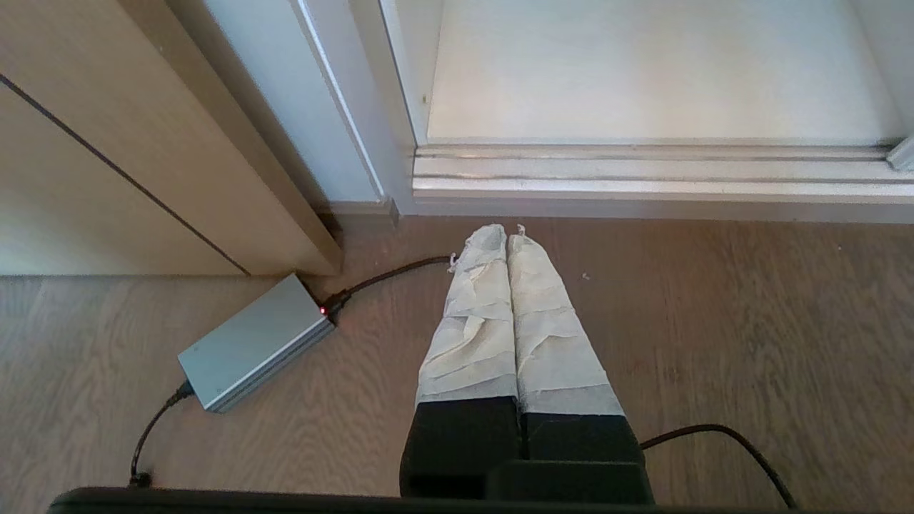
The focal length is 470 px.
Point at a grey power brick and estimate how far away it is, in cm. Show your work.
Location: (253, 342)
Edge pixels: (192, 389), (314, 301)
Span in the image = sqrt((314 - 192)^2 + (389 - 301)^2) = 150 px
Physical span ≈ 21.3 cm
Depth = focal length * physical span / span in the image = 470 * 21.3 / 150 = 66.7 cm
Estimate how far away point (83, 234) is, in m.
0.669
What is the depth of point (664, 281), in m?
0.741
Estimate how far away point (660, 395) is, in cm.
67.1
